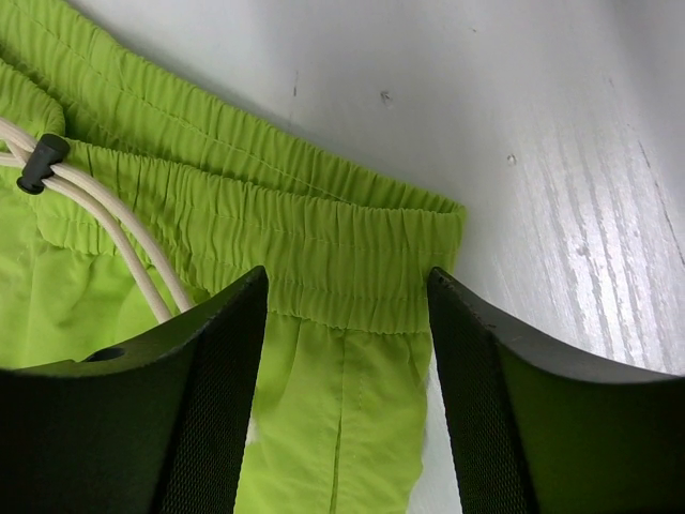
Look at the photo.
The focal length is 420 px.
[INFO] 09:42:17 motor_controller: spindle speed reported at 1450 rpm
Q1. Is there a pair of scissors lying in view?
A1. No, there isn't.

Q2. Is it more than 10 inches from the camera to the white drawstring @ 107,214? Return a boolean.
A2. False

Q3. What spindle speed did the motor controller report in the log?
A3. The motor controller reported a spindle speed of 1450 rpm.

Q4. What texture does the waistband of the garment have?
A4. It is gathered into many small ridges and puckers, with lines of stitching running along it.

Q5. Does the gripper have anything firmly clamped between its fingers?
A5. It doesn't appear to, as its fingers are spread apart over the green fabric.

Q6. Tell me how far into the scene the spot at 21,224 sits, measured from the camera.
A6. 7.8 inches.

